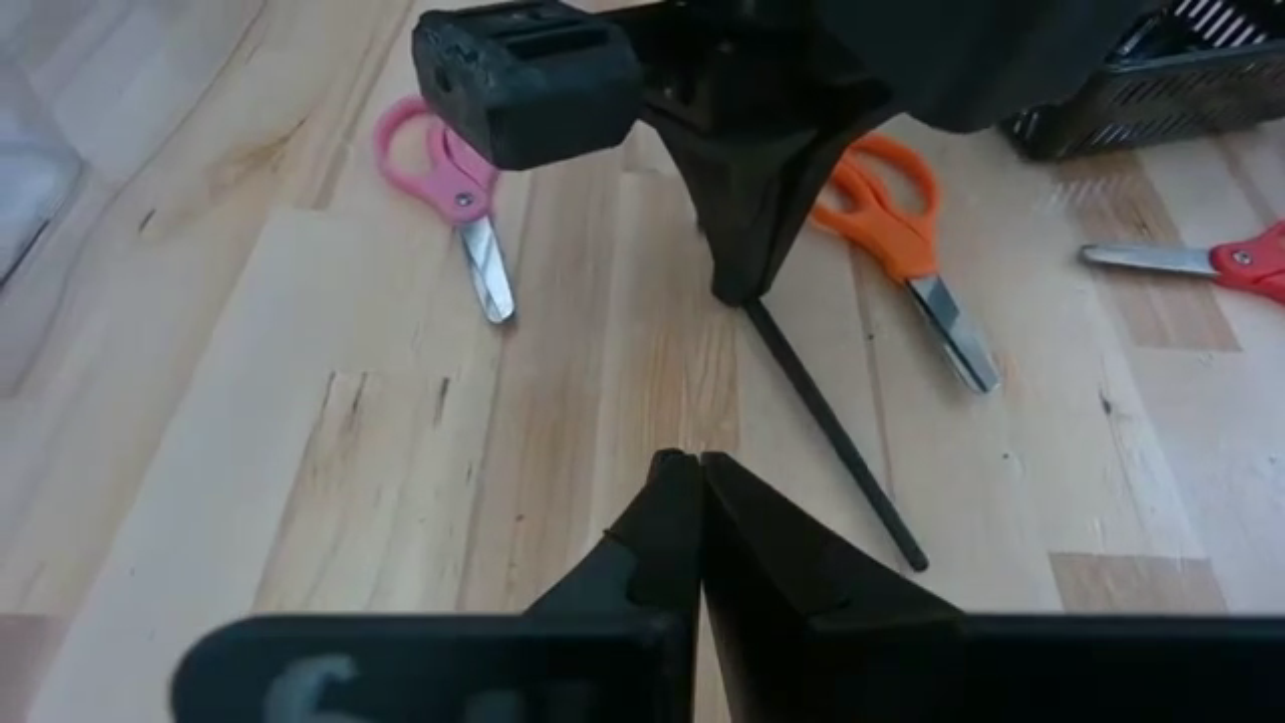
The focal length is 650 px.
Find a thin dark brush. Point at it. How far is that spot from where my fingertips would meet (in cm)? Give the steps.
Where the fingertips would meet: pixel (707, 481), depth ≈ 11.0 cm
Thin dark brush: pixel (842, 442), depth ≈ 19.9 cm
Forward = object depth - fingertip depth = 19.9 - 11.0 = 8.9 cm
Right of the fingertips ≈ 5.0 cm
Down from the fingertips ≈ 0.4 cm
Distance = √(forward² + right² + down²) = √(8.9² + 5.0² + 0.4²) = 10.2 cm
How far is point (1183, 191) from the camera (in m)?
0.265
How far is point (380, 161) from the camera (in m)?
0.257
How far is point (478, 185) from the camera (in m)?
0.249
